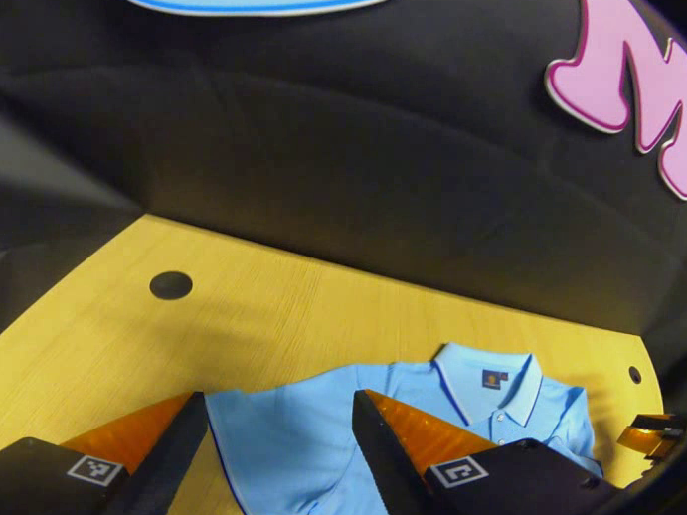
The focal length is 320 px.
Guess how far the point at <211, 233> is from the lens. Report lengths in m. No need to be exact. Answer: 0.45 m
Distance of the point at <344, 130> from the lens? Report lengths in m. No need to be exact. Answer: 0.27 m
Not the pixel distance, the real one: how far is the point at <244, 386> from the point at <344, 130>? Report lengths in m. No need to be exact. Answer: 0.29 m
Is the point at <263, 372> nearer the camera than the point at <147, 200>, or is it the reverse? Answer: the point at <263, 372>
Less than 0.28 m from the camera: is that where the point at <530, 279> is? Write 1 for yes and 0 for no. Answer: 0
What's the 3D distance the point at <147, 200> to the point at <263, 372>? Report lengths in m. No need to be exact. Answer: 0.32 m
